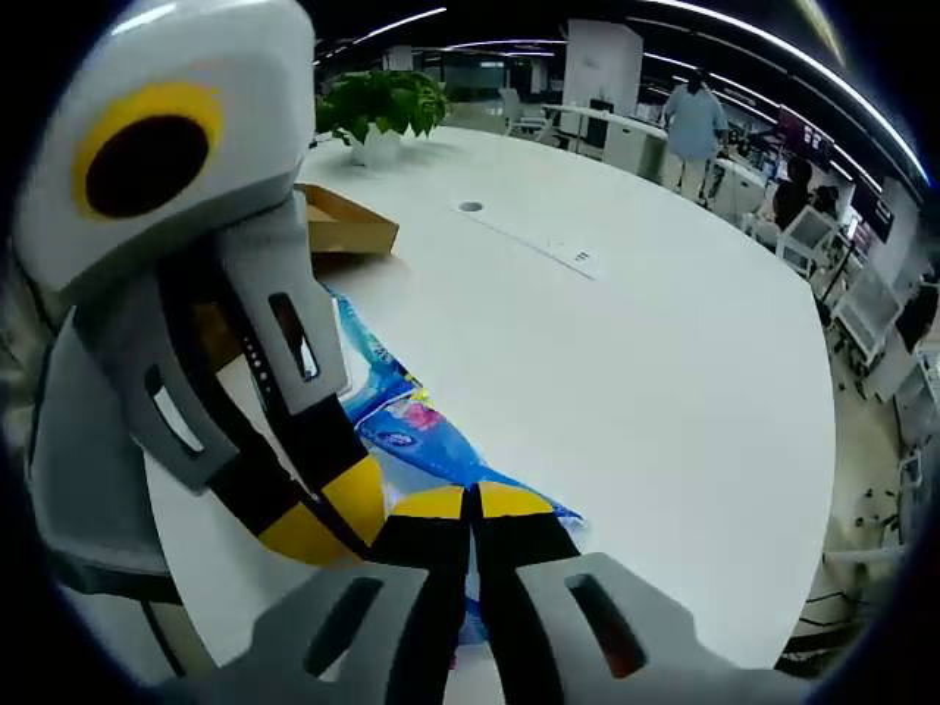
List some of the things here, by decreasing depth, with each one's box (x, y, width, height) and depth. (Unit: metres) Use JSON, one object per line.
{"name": "white office chair", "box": [499, 88, 50, 49], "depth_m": 2.446}
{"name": "white cabinet", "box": [604, 120, 61, 64], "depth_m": 2.147}
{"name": "green potted plant", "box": [316, 69, 132, 97], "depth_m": 0.550}
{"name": "brown cardboard box", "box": [295, 184, 103, 70], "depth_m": 0.284}
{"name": "brown cardboard box", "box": [194, 303, 48, 69], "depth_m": 0.251}

